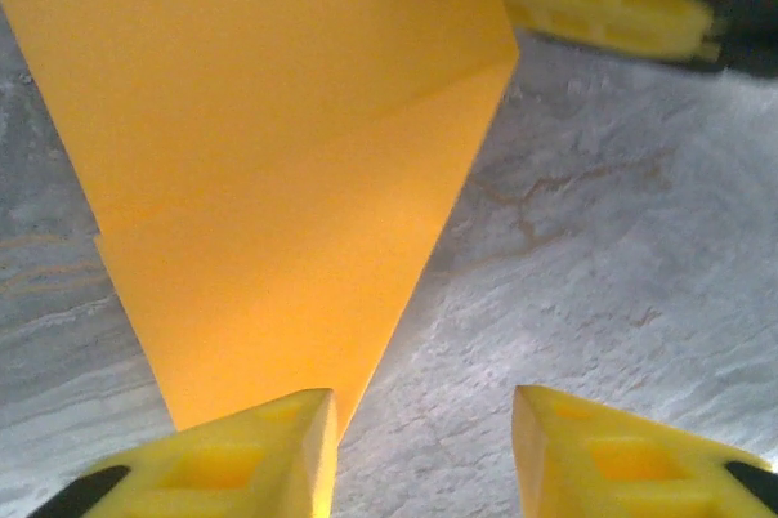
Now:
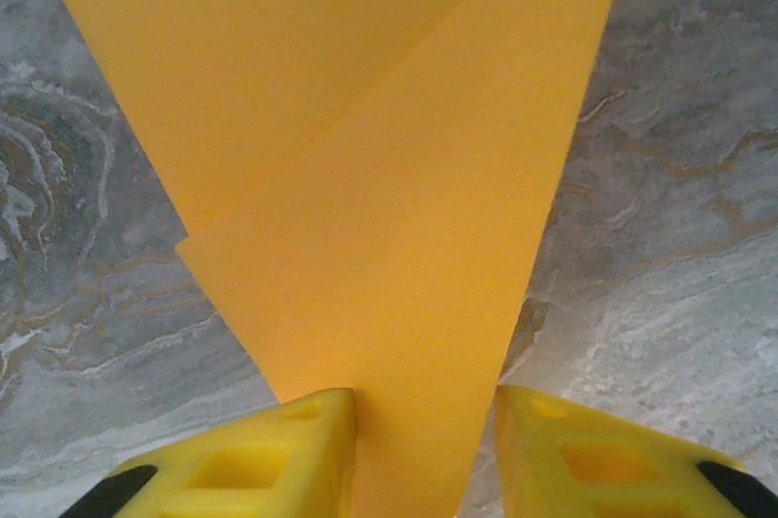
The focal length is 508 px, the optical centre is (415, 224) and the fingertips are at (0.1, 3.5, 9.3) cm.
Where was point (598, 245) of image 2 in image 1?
[444, 247]
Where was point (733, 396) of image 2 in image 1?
[520, 353]
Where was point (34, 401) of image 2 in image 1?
out of view
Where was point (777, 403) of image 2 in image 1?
[544, 357]
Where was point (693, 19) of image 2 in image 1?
[515, 97]
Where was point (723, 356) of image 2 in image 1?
[516, 326]
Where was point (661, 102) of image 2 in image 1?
[492, 150]
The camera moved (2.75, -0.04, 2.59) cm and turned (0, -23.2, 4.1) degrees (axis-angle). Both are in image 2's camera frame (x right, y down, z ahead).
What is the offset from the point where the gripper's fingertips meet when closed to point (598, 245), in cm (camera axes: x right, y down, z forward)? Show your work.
Same point in image 1: (444, 247)
Lens distortion: small
Corrected for the turn = (444, 247) rotated by (0, 23.2, -4.1) degrees = (670, 239)
Disparity in x = 670 - 598 = 72 px
Pixels from centre = 670 - 415 = 255 px
Depth = (focal length × move right - pixels from centre × move ahead) / disparity = (508 × 2.75 - 255 × 2.59) / 72 = (1397 - 660.45) / 72 = 736.55 / 72 = 10.2 cm
Right of the camera = (x - centre x) × depth / focal length = (598 - 415) × 10.2 / 508 = 3.7 cm
Down from the camera = (y - centre y) × depth / focal length = (245 - 224) × 10.2 / 508 = 0.4 cm
Offset = (right, down, depth) - fingertips = (3.7, 0.4, 10.2) - (0.1, 3.5, 9.3) = (3.6, -3.1, 0.9) cm
Between the fingers? no
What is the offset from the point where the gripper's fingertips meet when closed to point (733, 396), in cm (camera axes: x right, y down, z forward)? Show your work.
Same point in image 1: (520, 353)
Lens distortion: small
Corrected for the turn = (520, 353) rotated by (0, 23.2, -4.1) degrees = (781, 361)
Disparity in x = 781 - 733 = 48 px
Pixels from centre = 781 - 415 = 366 px
Depth = (focal length × move right - pixels from centre × move ahead) / disparity = (508 × 2.75 - 366 × 2.59) / 48 = (1397 - 947.94) / 48 = 449.06 / 48 = 9.4 cm
Right of the camera = (x - centre x) × depth / focal length = (733 - 415) × 9.4 / 508 = 5.9 cm
Down from the camera = (y - centre y) × depth / focal length = (396 - 224) × 9.4 / 508 = 3.2 cm
Offset = (right, down, depth) - fingertips = (5.9, 3.2, 9.4) - (0.1, 3.5, 9.3) = (5.8, -0.3, 0.1) cm
Between the fingers? no
